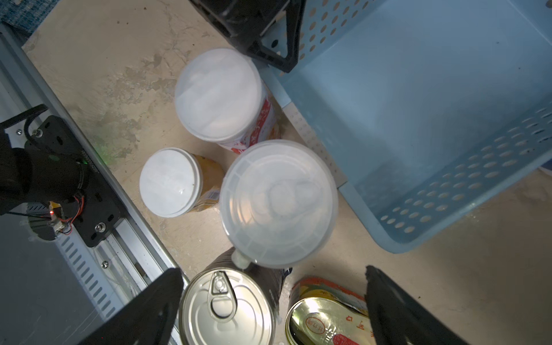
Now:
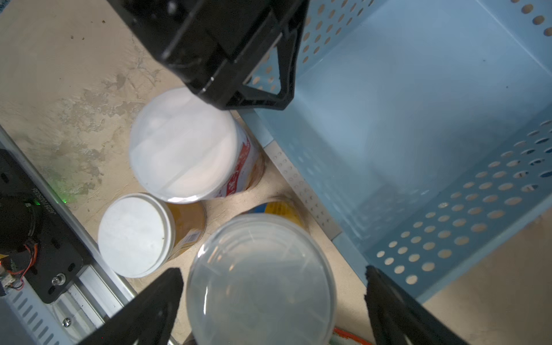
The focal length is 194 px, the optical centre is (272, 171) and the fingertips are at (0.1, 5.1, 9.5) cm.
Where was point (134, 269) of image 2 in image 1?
[168, 209]
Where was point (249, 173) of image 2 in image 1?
[268, 134]
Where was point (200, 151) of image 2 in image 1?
[231, 99]
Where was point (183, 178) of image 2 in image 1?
[217, 121]
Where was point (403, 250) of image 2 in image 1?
[405, 211]
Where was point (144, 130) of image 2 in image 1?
[186, 83]
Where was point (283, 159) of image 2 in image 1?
[299, 118]
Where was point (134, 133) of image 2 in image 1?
[179, 86]
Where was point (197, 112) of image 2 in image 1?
[229, 67]
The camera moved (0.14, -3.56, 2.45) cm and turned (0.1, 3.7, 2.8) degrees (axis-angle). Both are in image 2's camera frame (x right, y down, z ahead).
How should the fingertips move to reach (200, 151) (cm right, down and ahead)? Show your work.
Same point in image 1: (231, 99)
Lens distortion: small, but non-square pixels can throw off triangulation
Depth ≈ 11.3 cm
Right of the camera = (x − centre x) × depth / focal length = (200 − 272) × 11.3 / 194 = -4.2 cm
Down from the camera = (y − centre y) × depth / focal length = (151 − 171) × 11.3 / 194 = -1.2 cm
From the fingertips = (right, down, depth) − fingertips = (-4.2, -1.2, 11.3) − (0.1, 5.1, 9.5) = (-4.3, -6.3, 1.8) cm
Would the fingertips close on that exact spot? no
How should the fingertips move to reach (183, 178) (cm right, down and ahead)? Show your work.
Same point in image 1: (217, 121)
Lens distortion: small, but non-square pixels can throw off triangulation
Depth ≈ 11.3 cm
Right of the camera = (x − centre x) × depth / focal length = (183 − 272) × 11.3 / 194 = -5.2 cm
Down from the camera = (y − centre y) × depth / focal length = (178 − 171) × 11.3 / 194 = 0.4 cm
From the fingertips = (right, down, depth) − fingertips = (-5.2, 0.4, 11.3) − (0.1, 5.1, 9.5) = (-5.3, -4.7, 1.8) cm
Would the fingertips close on that exact spot? no
